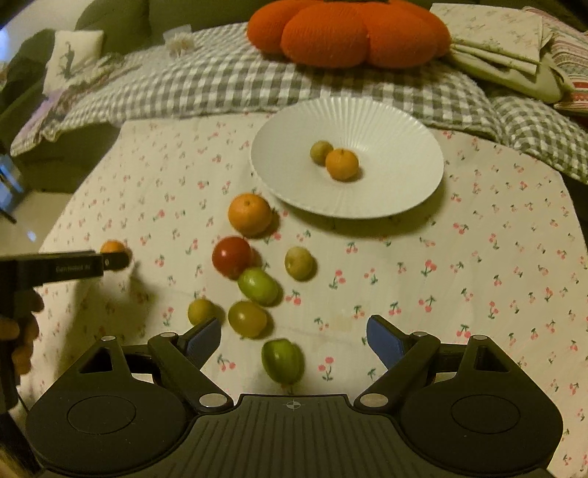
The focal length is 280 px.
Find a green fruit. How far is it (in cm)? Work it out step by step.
Position in the image: (258, 286)
Edge pixels: (242, 272), (274, 301)
Apparent size = √((274 − 242)² + (301 − 272)²) = 43 px
True size ≈ 3.6 cm
Distance = focal length × true size ÷ apparent size = 280 × 3.6 ÷ 43 = 23.4 cm
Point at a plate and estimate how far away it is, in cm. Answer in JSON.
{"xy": [399, 153], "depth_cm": 29.4}
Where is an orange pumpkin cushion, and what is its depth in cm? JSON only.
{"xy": [395, 34], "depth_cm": 27.3}
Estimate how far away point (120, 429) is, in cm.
4.0
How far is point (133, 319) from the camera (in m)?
0.240
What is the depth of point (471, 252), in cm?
23.8
